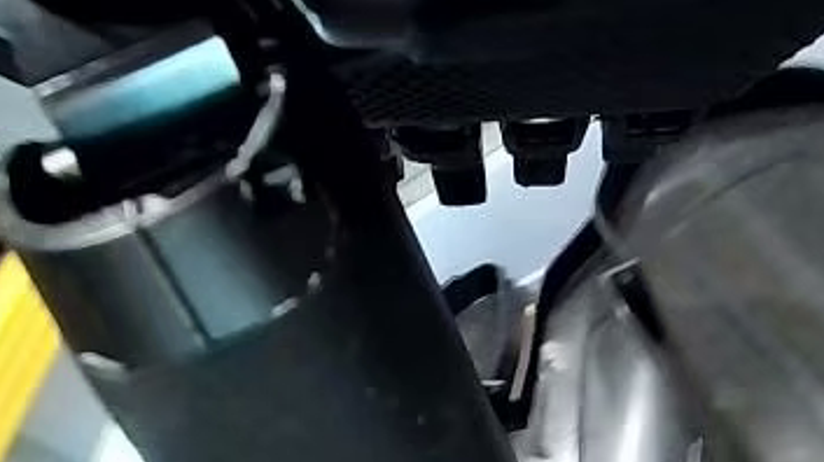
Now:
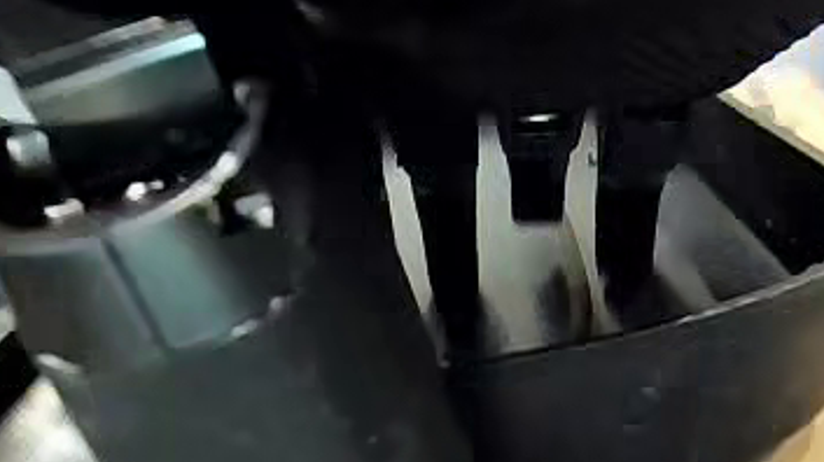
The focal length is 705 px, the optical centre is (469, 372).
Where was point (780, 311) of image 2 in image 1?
moved
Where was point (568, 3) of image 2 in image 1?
on the gripper
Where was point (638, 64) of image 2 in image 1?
on the gripper
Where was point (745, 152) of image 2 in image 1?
out of view
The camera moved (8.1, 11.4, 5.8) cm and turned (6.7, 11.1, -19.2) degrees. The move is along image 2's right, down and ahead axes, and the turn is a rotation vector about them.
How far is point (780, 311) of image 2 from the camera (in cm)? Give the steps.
Same point in image 1: it moved, so can't triangulate
Estimated depth ~ 9.9 cm
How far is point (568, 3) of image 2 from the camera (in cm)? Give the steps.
Same point in image 1: it moves with the camera, so can't triangulate
Estimated depth ~ 5.4 cm
